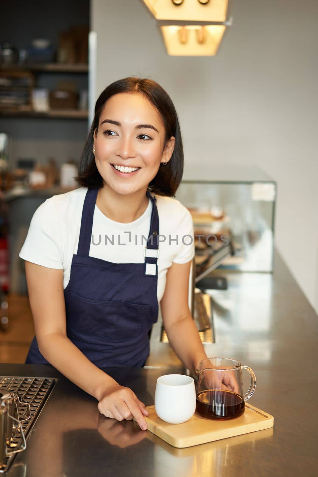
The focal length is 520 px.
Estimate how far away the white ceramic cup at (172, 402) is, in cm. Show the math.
Edge pixels: (175, 374), (175, 424)
Actual size ≈ 8.8 cm
Size in the image = 424 − 374 = 50 px
Depth = focal length × actual size ÷ size in the image = 520 × 8.8 ÷ 50 = 91.5 cm
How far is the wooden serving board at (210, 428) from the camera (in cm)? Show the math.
Edge pixels: (147, 427), (273, 424)
Actual size ≈ 22.5 cm
Size in the image = √((273 − 147)² + (427 − 424)²) = 126 px
Depth = focal length × actual size ÷ size in the image = 520 × 22.5 ÷ 126 = 92.9 cm
